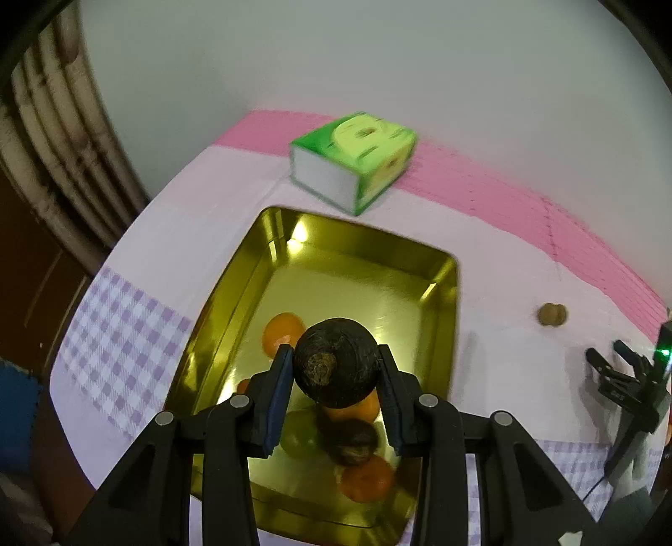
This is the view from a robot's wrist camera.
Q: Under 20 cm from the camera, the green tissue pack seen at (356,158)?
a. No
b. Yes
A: a. No
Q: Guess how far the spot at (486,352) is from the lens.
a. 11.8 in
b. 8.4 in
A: b. 8.4 in
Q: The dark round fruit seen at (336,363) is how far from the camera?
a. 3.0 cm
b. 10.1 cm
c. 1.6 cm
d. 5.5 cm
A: b. 10.1 cm
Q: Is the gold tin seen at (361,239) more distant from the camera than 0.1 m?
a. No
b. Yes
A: b. Yes
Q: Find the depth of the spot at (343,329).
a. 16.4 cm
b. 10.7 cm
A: b. 10.7 cm
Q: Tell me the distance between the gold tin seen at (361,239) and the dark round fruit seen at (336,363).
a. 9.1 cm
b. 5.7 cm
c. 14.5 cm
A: c. 14.5 cm
